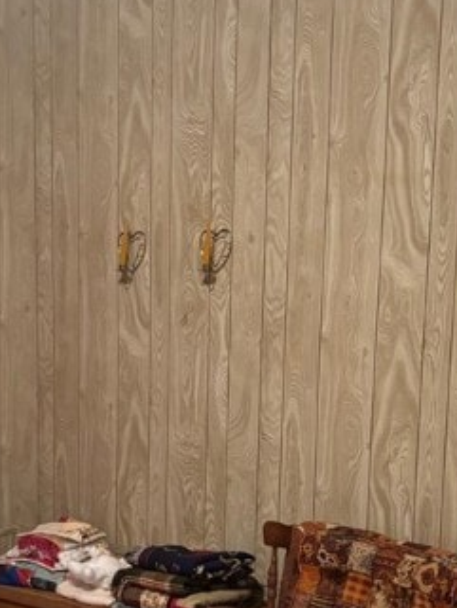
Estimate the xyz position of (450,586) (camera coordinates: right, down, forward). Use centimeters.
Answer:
(67, 85, 344)

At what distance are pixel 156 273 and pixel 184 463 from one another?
76 cm

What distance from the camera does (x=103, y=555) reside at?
14.5ft

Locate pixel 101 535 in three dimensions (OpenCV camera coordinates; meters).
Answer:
(-0.52, 0.94, 4.67)

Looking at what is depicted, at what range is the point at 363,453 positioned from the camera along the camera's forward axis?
159 inches

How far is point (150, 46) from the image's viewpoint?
4686 mm

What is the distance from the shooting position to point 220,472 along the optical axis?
4.44m

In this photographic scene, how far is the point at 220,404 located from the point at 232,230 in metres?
0.66

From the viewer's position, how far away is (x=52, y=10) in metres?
5.03

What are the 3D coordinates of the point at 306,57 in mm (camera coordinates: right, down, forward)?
(271, -850, 4218)

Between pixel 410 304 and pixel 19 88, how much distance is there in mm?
2117

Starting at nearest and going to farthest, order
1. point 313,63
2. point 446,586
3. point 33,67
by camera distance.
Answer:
point 446,586 < point 313,63 < point 33,67

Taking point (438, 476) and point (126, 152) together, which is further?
point (126, 152)

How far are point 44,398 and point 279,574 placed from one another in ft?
4.63

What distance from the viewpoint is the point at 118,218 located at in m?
4.80

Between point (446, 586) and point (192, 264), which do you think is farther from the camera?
point (192, 264)

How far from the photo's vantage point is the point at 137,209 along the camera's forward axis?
4735 millimetres

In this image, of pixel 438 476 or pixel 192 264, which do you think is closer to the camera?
pixel 438 476

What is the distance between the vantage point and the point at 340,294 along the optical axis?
162 inches

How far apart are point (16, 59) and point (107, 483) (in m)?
1.85

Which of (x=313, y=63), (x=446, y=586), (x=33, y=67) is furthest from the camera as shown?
(x=33, y=67)

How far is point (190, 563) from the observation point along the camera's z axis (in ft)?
13.3

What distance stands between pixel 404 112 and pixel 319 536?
1.43 meters
